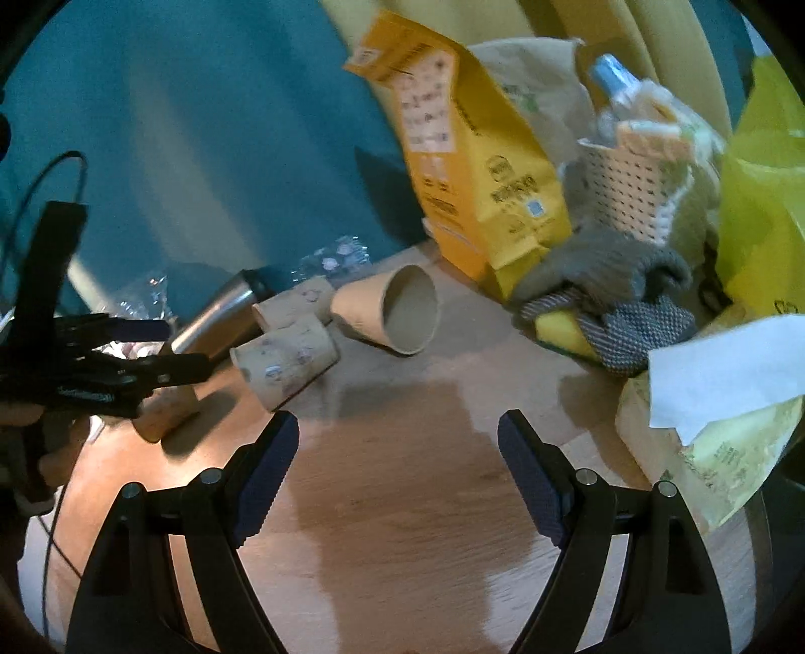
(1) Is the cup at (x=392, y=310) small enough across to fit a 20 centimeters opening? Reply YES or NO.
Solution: YES
